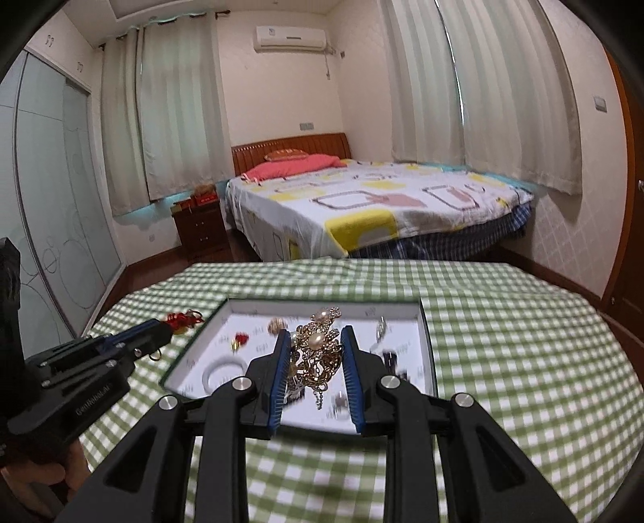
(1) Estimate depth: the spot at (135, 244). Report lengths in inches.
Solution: Around 83.8 inches.
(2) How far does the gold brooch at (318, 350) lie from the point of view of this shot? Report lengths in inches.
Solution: Around 5.0 inches.
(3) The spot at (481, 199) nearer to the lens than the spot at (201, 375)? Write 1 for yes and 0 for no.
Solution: 0
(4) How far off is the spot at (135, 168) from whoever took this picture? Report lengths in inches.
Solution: Around 69.0 inches.
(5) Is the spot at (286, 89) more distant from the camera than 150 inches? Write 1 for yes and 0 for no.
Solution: 0
